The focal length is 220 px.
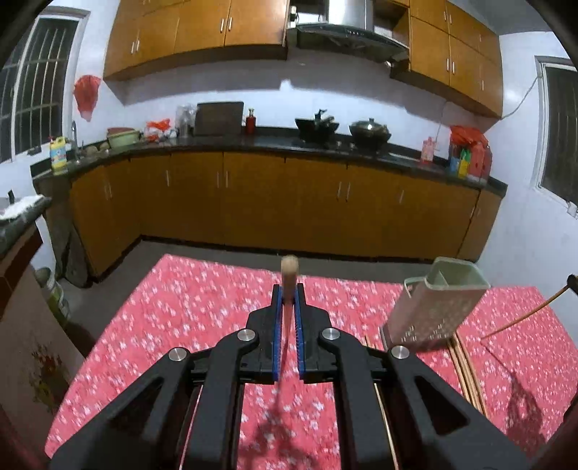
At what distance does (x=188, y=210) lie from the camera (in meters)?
1.445

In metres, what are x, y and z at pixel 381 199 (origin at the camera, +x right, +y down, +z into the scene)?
(0.613, -0.237, 1.372)

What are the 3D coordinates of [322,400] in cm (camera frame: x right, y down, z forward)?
(4.3, 20.9, 22.3)

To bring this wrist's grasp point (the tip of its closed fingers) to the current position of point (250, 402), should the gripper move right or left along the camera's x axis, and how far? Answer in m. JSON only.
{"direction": "left", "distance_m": 0.046}

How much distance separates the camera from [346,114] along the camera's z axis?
161.6 centimetres

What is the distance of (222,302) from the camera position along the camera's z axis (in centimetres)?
36.1

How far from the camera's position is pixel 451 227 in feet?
4.730

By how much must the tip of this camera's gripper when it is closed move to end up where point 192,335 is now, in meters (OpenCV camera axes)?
(-0.144, 0.117, 0.159)

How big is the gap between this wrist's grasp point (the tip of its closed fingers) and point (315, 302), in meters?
0.270

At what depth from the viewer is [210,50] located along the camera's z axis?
3.685 ft

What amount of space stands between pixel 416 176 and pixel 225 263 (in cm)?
141.6

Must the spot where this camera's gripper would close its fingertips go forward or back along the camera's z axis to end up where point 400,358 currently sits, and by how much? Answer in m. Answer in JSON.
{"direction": "back", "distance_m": 0.074}

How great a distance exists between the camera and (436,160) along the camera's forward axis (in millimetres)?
1717

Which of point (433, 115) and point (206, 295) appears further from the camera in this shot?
point (433, 115)

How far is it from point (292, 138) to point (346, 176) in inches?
23.10

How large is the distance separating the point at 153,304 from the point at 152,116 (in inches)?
81.76

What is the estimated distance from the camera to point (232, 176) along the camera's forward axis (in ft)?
4.346

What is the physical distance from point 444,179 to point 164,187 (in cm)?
198.6

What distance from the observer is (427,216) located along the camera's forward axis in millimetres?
1410

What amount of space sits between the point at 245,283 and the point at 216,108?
1702mm

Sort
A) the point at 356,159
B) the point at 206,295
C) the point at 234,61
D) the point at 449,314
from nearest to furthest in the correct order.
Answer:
the point at 449,314 < the point at 206,295 < the point at 356,159 < the point at 234,61

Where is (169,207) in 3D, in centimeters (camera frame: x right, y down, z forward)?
(-84.8, -19.8, 143.4)

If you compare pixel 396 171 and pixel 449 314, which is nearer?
pixel 449 314

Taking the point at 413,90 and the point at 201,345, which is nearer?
the point at 201,345

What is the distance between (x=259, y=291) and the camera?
39.3cm

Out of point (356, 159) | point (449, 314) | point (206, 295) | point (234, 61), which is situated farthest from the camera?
point (234, 61)

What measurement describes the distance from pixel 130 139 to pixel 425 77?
97.54 inches
